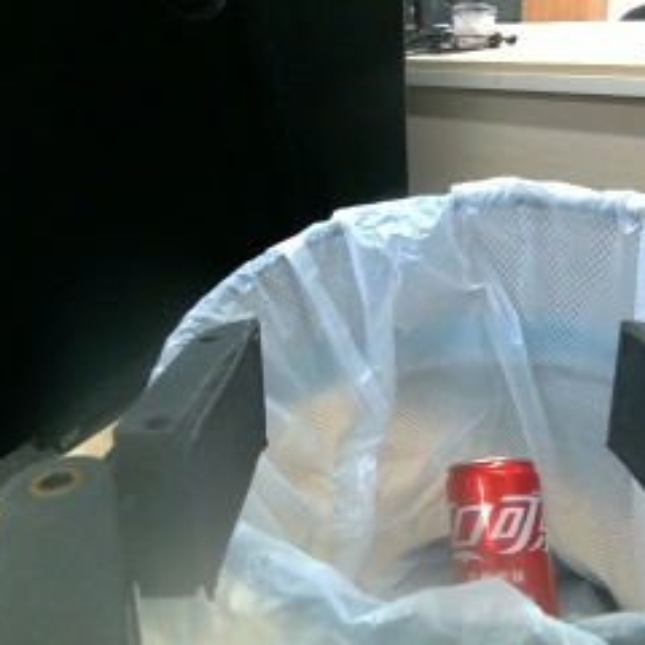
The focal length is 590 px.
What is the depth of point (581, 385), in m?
0.328
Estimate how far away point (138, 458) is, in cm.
6.9
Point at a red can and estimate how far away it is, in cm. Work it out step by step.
Position in the image: (503, 533)
Edge pixels: (454, 546), (544, 532)
Apparent span = √((544 − 454)² + (546 − 532)²) = 91 px
Real span ≈ 5.3 cm
Distance from the camera = focal length × real span / apparent span = 590 × 5.3 / 91 = 34.4 cm
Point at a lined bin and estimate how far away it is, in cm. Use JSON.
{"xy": [409, 270], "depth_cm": 29.6}
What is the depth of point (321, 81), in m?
1.165
